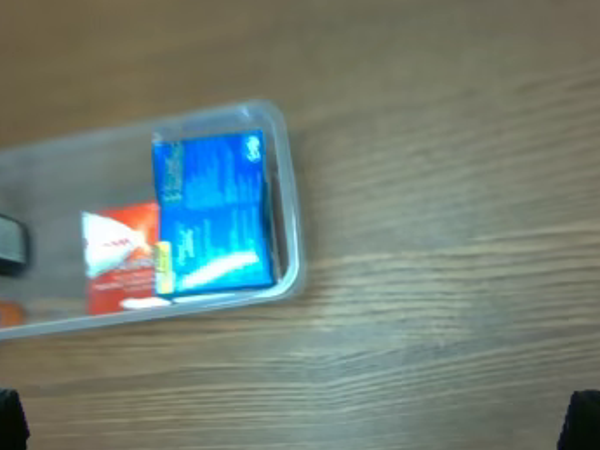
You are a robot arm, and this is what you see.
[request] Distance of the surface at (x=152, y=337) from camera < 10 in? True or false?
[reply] False.
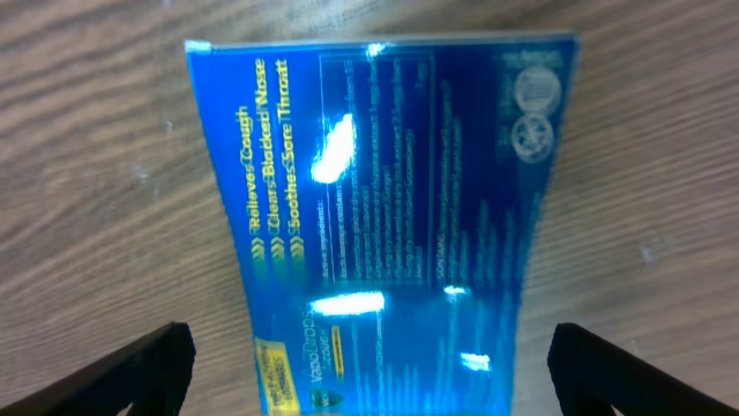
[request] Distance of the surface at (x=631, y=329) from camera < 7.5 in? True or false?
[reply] True.
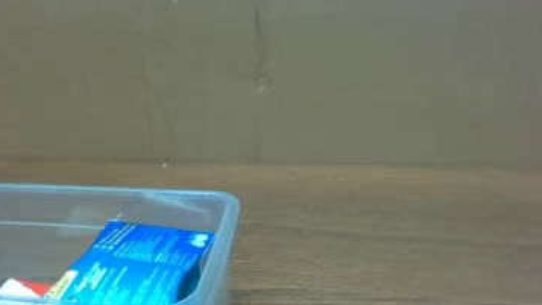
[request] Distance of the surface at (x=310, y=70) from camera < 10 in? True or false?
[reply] False.
